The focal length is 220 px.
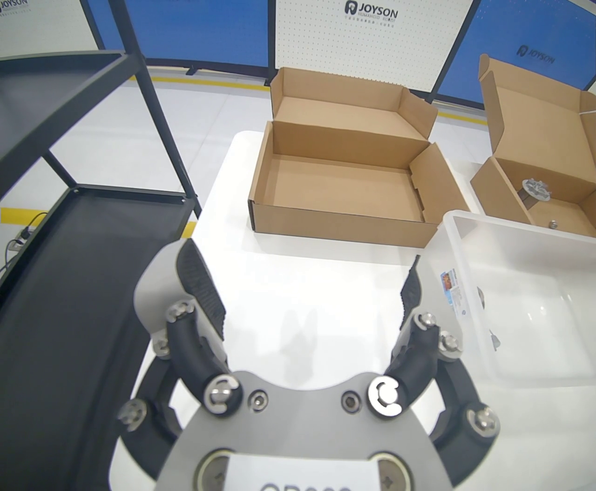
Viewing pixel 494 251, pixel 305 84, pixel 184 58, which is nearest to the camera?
pixel 494 251

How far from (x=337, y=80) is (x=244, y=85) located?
1.61 metres

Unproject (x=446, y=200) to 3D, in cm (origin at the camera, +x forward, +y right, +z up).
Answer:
(35.1, 24.7, 7.6)

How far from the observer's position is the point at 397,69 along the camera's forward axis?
1.60 meters

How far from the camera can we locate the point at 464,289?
0.726 ft

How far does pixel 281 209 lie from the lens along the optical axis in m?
0.29

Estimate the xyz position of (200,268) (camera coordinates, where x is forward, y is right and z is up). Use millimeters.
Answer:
(106, -44, -10)

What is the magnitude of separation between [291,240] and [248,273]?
3.21 inches

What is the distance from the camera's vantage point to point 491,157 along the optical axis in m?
0.41

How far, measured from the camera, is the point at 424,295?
9.3cm

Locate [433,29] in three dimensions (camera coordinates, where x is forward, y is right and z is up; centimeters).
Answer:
(139.3, 96.9, 150.7)

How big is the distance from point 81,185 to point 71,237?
0.575 ft

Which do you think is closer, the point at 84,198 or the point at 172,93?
the point at 84,198

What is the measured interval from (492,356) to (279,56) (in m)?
1.99

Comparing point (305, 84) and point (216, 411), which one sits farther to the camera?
point (305, 84)

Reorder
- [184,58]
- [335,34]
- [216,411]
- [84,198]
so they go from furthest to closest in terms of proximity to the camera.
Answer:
[184,58] > [335,34] > [84,198] > [216,411]

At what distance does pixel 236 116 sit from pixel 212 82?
54.6 centimetres

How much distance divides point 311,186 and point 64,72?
47.0 cm

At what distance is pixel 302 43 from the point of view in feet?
4.81

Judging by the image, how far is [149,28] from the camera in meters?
1.46

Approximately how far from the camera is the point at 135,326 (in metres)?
0.41

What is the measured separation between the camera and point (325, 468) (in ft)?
0.16

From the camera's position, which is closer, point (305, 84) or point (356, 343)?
point (356, 343)
